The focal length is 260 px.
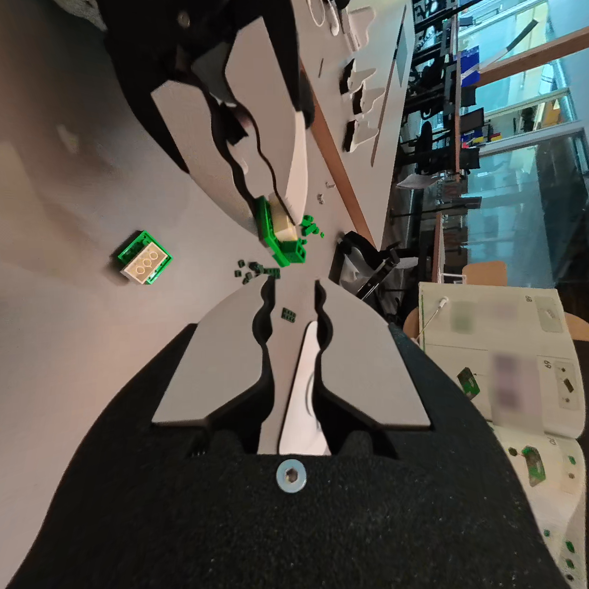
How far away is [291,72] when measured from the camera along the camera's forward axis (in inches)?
4.84

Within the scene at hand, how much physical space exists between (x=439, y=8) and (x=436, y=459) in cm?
797.4

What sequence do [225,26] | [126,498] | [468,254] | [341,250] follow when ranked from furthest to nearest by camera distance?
[468,254]
[341,250]
[225,26]
[126,498]

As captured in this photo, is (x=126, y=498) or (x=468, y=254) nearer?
(x=126, y=498)

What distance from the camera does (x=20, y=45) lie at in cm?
15.8

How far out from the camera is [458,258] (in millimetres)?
4226

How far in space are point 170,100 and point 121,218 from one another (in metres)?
0.108

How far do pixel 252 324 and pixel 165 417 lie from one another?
4.0 cm

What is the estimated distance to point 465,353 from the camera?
0.347 meters

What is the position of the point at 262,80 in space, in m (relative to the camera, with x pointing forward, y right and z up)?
(0.126, -0.015, 0.103)

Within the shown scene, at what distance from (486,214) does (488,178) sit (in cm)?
80.2

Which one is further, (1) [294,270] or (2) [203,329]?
(1) [294,270]

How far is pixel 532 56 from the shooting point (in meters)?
3.522

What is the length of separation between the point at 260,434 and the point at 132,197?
0.998ft

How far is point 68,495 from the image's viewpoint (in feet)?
0.160

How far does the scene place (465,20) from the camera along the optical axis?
4938mm

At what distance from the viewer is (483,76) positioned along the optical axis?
12.595 ft

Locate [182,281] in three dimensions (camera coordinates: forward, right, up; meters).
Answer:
(0.246, -0.109, 0.012)

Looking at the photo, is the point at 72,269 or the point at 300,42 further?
the point at 300,42

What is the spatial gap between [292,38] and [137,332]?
0.715 feet

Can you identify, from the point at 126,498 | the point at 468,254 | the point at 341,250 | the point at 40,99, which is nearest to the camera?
the point at 126,498

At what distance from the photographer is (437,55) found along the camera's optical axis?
3.663m

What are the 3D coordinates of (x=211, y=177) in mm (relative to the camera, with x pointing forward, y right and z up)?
(144, -47, 65)
